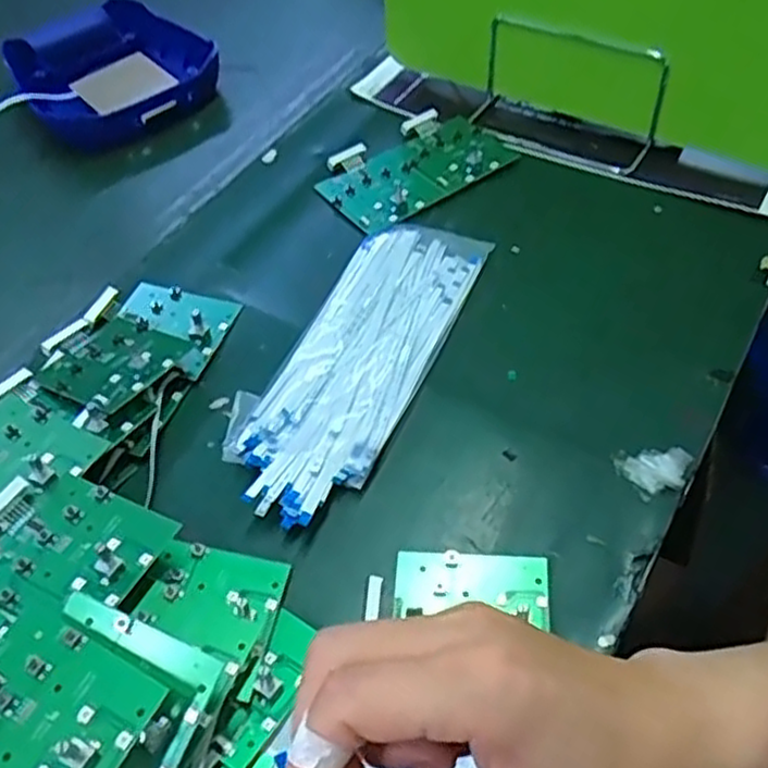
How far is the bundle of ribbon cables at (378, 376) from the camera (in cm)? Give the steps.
Edge pixels: (428, 228), (262, 515)
Real size ≈ 21.8 cm
Apparent size = √((428 - 262)² + (515 - 228)²) = 332 px
Focal length ≈ 790 px
Depth = focal length × real size / apparent size = 790 × 21.8 / 332 = 51.9 cm
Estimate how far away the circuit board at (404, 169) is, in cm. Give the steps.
Edge pixels: (339, 213), (495, 137)
Real size ≈ 14.2 cm
Apparent size = √((495 - 339)² + (213 - 137)²) = 174 px
Depth = focal length × real size / apparent size = 790 × 14.2 / 174 = 64.5 cm
